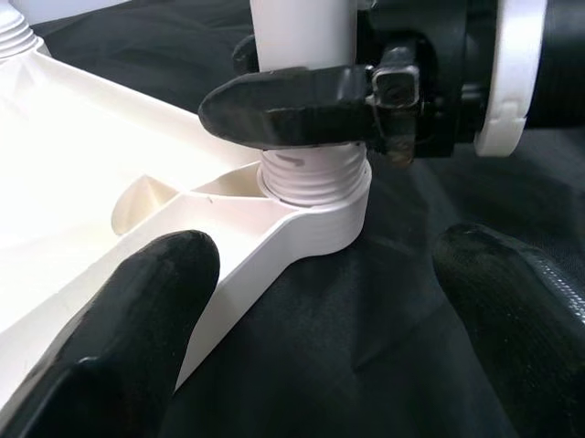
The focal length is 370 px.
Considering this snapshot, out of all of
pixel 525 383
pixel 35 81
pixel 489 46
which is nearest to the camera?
pixel 525 383

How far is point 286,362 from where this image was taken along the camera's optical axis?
0.150m

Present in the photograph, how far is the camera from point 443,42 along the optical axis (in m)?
0.099

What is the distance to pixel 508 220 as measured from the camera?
0.187 meters

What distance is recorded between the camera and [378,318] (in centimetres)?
15.9

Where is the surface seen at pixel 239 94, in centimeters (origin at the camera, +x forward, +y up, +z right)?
(11.3, 3.8, -1.7)

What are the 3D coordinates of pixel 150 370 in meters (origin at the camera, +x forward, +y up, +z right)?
(0.064, -0.026, -0.025)

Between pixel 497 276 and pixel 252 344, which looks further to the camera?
pixel 252 344

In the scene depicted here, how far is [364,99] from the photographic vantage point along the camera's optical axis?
0.101 meters

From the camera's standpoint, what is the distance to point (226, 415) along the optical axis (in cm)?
13.7

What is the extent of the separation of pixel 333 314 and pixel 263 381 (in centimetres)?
4.0

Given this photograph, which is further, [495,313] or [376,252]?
[376,252]

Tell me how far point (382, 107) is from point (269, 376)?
10.8cm

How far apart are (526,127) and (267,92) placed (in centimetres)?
7.7

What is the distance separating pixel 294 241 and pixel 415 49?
94 millimetres

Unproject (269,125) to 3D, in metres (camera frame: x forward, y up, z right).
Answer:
(0.111, 0.028, -0.008)

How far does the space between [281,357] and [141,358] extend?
0.098 metres

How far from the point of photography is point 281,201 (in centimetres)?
16.3

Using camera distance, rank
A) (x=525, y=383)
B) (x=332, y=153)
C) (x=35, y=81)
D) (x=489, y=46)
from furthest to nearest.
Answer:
(x=35, y=81) > (x=332, y=153) > (x=489, y=46) > (x=525, y=383)

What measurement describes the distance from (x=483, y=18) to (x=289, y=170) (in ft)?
0.263

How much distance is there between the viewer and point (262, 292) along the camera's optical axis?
170 millimetres

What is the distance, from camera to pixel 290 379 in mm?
145

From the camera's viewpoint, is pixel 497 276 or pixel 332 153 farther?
pixel 332 153
